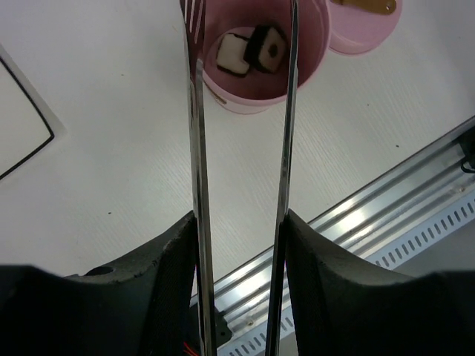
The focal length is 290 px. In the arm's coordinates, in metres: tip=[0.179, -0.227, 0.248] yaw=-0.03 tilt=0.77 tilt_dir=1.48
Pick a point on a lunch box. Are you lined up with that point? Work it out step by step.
Lunch box: pixel (315, 44)
Going straight down, the gripper lands at: (231, 174)
Offset right in the image ~ 0.069 m
Offset up in the image ~ 0.117 m
Image right, in the arm's axes = (cos(yaw), sin(yaw)) = (cos(-0.03), sin(-0.03)) = (1.000, -0.030)
Image up, in the arm's axes = (-sin(yaw), cos(yaw)) = (0.030, 1.000)
Move = offset right * image right + offset up * image up = 0.069 * (1.000, -0.030) + 0.117 * (0.030, 1.000) = (0.073, 0.115) m
New position = tip + move = (0.179, -0.227) + (0.073, 0.115) = (0.252, -0.112) m
Length of the move = sqrt(0.073**2 + 0.115**2) = 0.136 m
Lined up (within 0.02 m)? 0.136 >= 0.02, so no
